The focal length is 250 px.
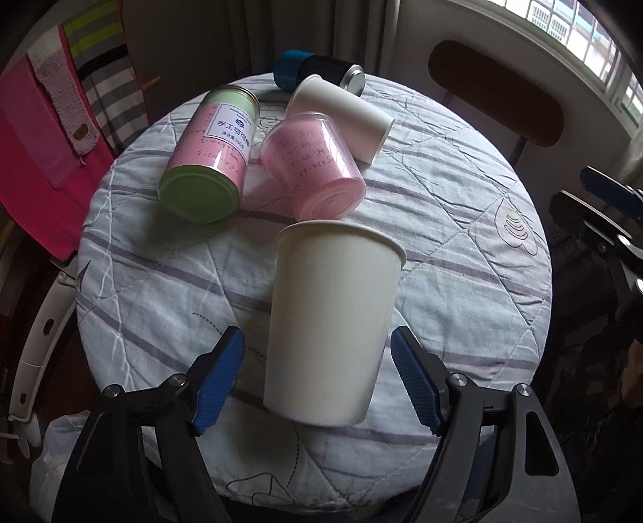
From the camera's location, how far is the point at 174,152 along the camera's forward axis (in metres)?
0.152

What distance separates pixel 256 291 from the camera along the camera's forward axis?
0.167 m

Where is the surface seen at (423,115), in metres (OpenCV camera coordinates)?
(0.149, -0.207, 0.276)

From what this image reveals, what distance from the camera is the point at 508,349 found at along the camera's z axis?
145mm

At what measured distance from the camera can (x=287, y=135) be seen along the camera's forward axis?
0.525 ft

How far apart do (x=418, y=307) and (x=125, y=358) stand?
0.223 meters

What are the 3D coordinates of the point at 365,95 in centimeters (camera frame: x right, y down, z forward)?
(7.1, -24.6, 29.5)

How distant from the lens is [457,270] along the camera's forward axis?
175 mm

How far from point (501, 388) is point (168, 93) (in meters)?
1.388

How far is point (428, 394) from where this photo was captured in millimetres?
70

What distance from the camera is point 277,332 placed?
0.110 meters

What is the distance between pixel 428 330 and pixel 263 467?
14.3 centimetres

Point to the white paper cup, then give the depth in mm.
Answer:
[333, 322], 99 mm

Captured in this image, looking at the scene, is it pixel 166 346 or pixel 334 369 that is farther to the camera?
pixel 166 346

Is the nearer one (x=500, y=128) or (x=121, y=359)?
(x=121, y=359)

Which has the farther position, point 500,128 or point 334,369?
point 500,128

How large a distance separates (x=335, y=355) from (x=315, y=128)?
0.492 feet

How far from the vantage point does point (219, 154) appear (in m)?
0.152
